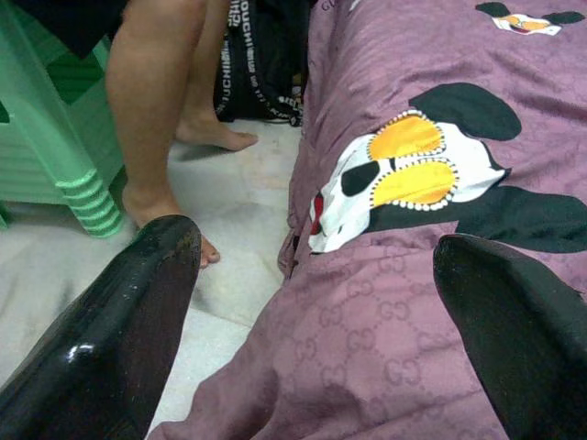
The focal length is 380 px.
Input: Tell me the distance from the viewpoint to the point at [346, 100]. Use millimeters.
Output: 470 millimetres
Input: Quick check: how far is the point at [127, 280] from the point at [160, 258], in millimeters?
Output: 9 millimetres
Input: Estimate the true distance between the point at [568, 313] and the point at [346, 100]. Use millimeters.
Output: 444 millimetres
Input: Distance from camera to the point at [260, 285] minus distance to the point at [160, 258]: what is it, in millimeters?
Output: 689 millimetres
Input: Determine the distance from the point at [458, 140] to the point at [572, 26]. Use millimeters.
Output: 386 millimetres
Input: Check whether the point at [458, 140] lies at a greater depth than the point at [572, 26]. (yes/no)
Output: No
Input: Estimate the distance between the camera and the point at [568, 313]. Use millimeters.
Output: 61 millimetres
